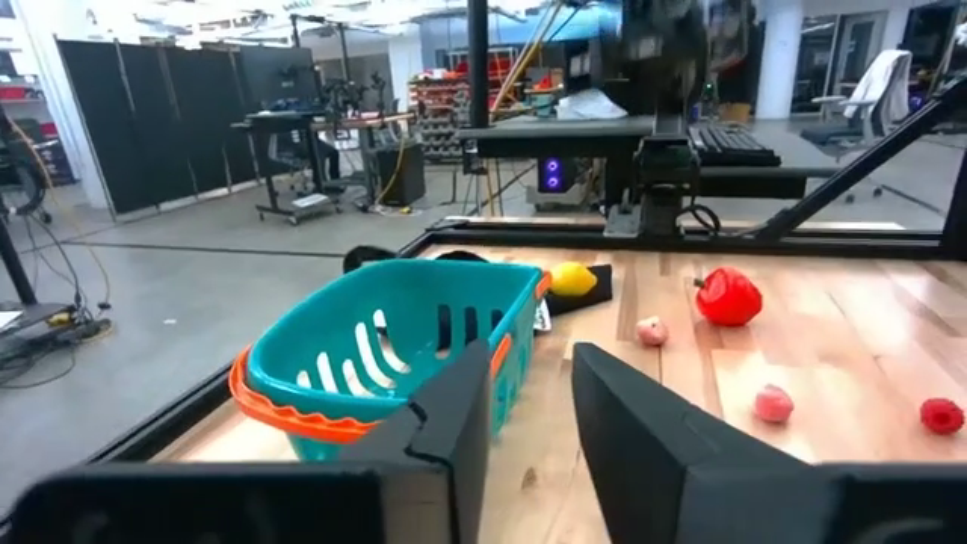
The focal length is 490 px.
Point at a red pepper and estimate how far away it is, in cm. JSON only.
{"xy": [727, 296], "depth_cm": 48.7}
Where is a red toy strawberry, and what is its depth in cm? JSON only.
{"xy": [942, 414], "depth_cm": 34.3}
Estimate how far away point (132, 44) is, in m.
4.464
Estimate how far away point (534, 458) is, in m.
0.337
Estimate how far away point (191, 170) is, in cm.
506.0
